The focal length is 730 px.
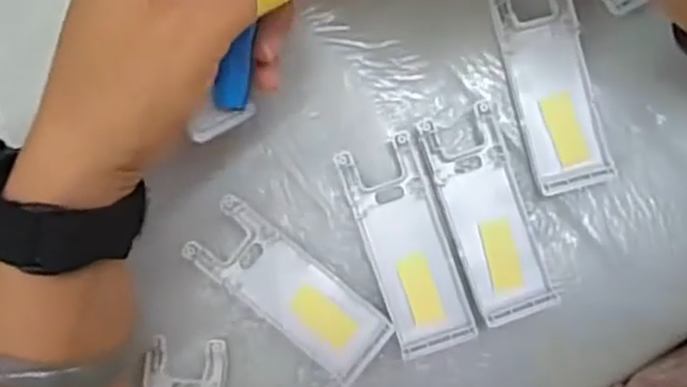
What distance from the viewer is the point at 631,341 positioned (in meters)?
0.359

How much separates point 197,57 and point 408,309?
6.48 inches

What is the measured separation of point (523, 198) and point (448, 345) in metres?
0.082

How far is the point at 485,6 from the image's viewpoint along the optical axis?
0.370 metres

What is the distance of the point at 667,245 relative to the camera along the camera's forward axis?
358 millimetres

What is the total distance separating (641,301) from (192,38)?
25.0 centimetres

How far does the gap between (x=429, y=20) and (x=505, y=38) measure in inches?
1.63

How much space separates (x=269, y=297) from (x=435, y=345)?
8.6 cm

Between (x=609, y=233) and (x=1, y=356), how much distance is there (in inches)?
10.94

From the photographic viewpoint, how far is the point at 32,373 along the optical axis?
0.295 metres

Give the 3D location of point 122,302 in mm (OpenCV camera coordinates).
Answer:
(-91, 45, 308)

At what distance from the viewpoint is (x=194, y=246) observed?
0.367m

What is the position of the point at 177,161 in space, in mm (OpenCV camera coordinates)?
(-82, -15, 375)

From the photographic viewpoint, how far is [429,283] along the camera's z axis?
0.357 m

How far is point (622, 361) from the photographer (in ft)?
1.180

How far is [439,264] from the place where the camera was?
0.358 metres

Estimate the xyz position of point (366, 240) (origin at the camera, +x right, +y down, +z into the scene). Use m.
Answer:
(0.012, 0.023, 0.363)

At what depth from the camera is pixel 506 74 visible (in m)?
0.366
